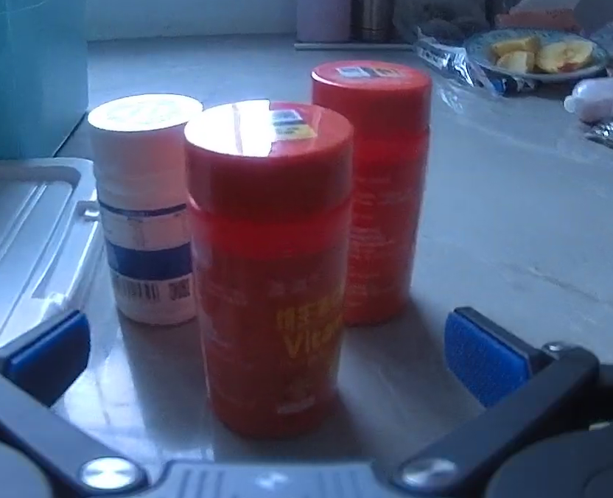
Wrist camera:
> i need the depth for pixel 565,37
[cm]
69.1 cm or so.
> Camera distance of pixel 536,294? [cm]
Estimated at 27.4 cm.
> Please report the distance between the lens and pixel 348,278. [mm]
Roughly 237 mm.
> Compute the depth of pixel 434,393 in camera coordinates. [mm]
The depth is 217 mm.
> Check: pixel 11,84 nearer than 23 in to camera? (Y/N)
Y
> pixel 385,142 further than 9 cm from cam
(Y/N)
Y
